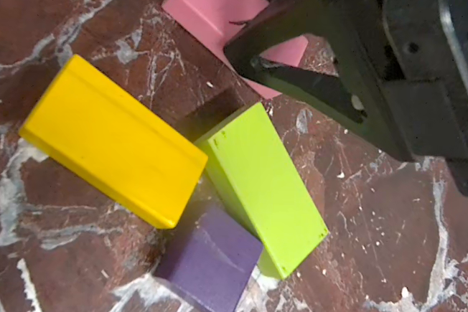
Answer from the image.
For a two-finger grasp, how wide is the yellow bar at column 89, row 124, in millimeters?
=> 31mm
Measure longest side of the yellow bar at column 89, row 124. (in millimeters)
=> 59mm
